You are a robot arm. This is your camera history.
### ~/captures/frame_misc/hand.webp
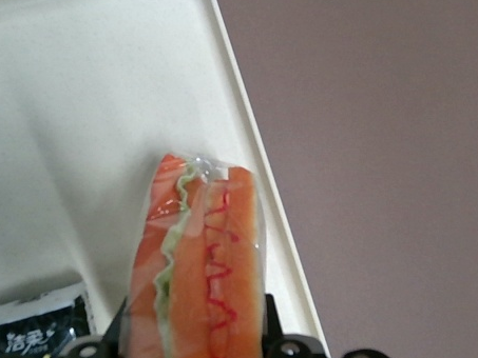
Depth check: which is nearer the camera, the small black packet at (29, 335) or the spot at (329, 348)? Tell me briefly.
It's the small black packet at (29, 335).
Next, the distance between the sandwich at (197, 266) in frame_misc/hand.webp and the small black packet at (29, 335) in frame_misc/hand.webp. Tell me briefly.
It's about 4.4 inches.
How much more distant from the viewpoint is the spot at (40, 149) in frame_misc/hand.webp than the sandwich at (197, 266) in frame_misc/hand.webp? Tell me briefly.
Close to 3.3 inches.
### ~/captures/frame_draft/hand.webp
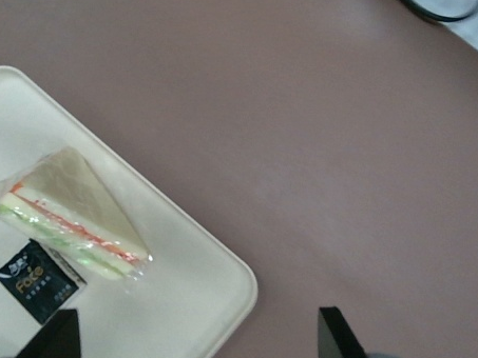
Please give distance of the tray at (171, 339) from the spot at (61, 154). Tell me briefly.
It comes to 8.7 inches.
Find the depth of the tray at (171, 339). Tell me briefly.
Somewhere near 16.5 inches.
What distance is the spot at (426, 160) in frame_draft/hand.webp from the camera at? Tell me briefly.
Around 17.0 inches.
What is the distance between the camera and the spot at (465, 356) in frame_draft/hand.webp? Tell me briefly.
Roughly 16.6 inches from the viewpoint.
